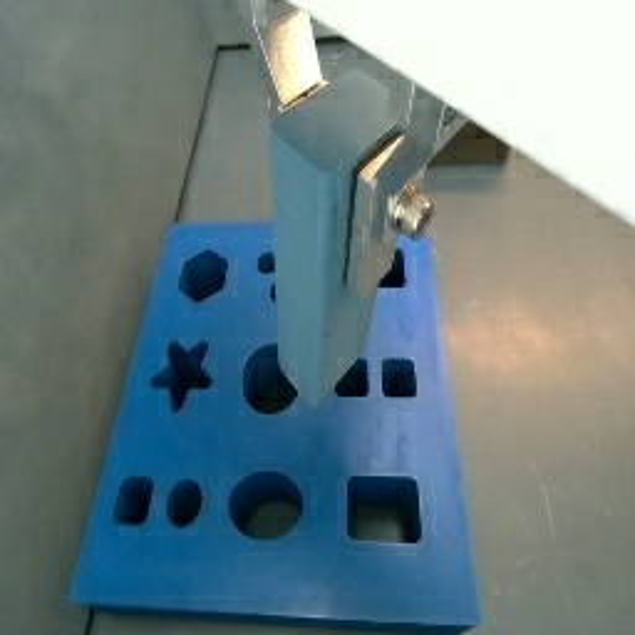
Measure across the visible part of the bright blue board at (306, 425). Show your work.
Real size ≈ 22.7 cm
Opposite edges: (120, 412), (454, 436)
Size in the image = √((454 − 120)² + (436 − 412)²) = 335 px
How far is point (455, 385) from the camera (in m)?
0.32
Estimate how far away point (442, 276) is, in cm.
37.1
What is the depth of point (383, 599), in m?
0.21
